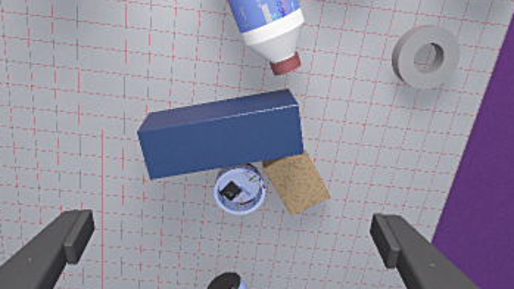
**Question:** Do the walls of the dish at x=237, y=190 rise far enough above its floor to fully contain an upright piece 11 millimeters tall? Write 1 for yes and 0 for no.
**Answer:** 1

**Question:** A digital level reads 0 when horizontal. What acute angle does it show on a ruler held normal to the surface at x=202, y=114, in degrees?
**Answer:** 1

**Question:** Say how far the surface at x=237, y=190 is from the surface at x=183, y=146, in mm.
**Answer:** 119

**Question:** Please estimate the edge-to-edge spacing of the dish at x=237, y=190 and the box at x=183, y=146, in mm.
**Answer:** 23

